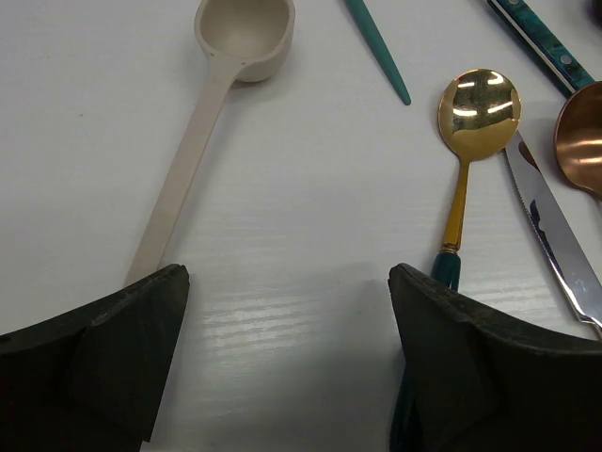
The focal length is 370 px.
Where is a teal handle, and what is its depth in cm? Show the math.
Position in the image: (446, 267)
Opposite edges: (431, 268), (459, 272)
Size in the image = sqrt((459 - 431)**2 + (272 - 268)**2) = 28 px
Actual size ~ 1.1 cm
Distance = focal length * actual size / size in the image = 370 * 1.1 / 28 = 14.5 cm
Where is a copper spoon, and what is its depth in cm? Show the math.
Position in the image: (578, 134)
Opposite edges: (578, 91), (578, 187)
Size in the image = 187 - 91 = 96 px
Actual size ~ 4.5 cm
Distance = focal length * actual size / size in the image = 370 * 4.5 / 96 = 17.3 cm
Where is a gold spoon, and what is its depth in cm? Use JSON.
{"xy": [480, 108], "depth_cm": 18.0}
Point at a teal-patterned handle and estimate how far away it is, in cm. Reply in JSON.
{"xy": [514, 13], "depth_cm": 20.4}
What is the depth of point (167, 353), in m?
0.129
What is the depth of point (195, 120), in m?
0.162
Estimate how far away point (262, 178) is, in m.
0.171
